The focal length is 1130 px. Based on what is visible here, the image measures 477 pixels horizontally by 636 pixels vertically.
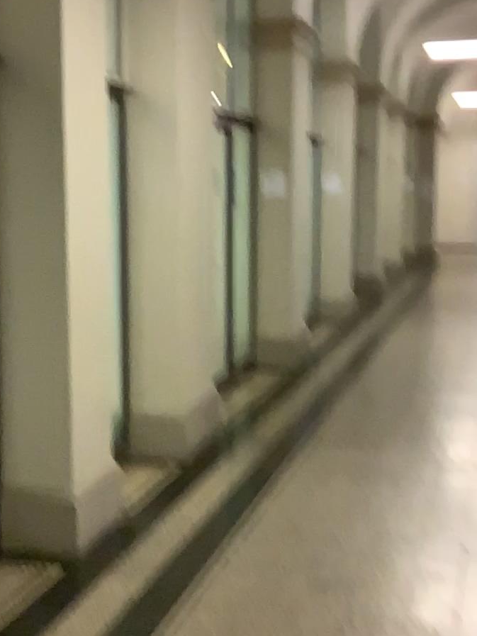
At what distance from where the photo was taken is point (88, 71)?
4.93 m

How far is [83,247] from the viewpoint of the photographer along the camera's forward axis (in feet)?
16.3

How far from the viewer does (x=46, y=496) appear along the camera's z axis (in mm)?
4979

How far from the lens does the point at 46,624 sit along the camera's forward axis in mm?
4353

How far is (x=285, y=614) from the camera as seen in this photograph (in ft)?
14.6
